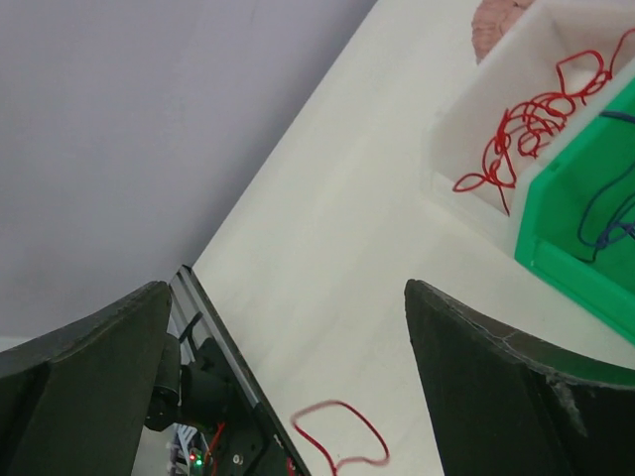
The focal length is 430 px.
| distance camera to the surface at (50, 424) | 7.2 cm. |
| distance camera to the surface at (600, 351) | 28.6 cm. |
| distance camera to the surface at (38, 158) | 58.5 cm. |
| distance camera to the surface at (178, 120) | 66.5 cm. |
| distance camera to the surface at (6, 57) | 52.7 cm. |
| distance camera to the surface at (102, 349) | 9.3 cm. |
